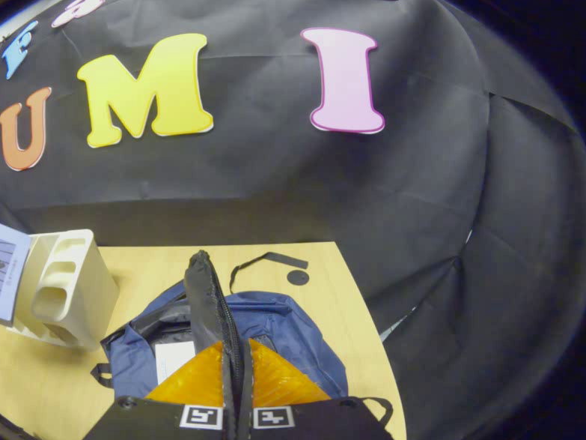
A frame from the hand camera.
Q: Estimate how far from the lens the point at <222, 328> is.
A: 12.9 cm
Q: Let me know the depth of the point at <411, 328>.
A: 78.5 cm
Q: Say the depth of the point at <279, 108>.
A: 50.7 cm
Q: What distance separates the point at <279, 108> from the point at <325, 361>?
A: 57.5 cm
